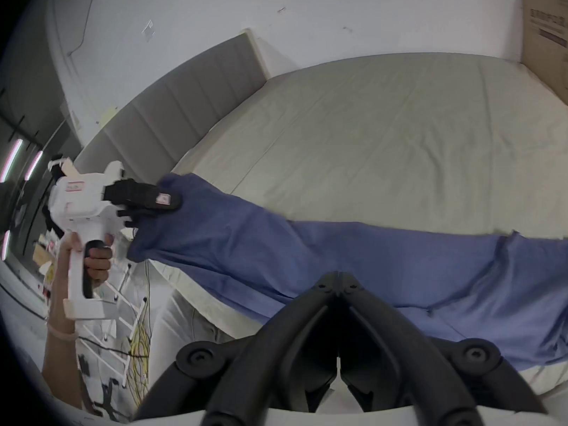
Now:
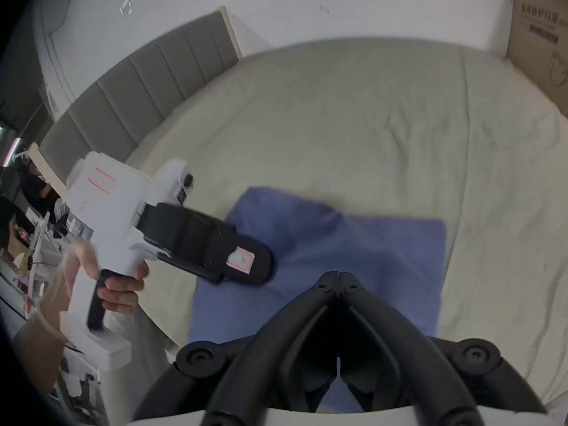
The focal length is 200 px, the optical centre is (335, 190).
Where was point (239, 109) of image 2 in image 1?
[282, 130]
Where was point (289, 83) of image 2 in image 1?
[325, 105]
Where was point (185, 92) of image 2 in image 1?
[219, 113]
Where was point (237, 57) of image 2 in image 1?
[265, 78]
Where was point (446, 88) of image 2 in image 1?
[469, 103]
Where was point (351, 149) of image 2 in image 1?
[393, 168]
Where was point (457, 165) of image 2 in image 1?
[483, 177]
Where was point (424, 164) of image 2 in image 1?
[456, 177]
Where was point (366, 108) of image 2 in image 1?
[401, 128]
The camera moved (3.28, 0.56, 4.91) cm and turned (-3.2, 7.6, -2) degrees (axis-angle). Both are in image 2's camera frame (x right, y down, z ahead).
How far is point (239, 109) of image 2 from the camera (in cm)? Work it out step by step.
In image 1: (282, 130)
Lens distortion: too large to triangulate
Depth ≈ 43.7 cm
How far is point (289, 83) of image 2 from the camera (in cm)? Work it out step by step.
In image 1: (325, 105)
Lens distortion: too large to triangulate
Depth ≈ 47.9 cm
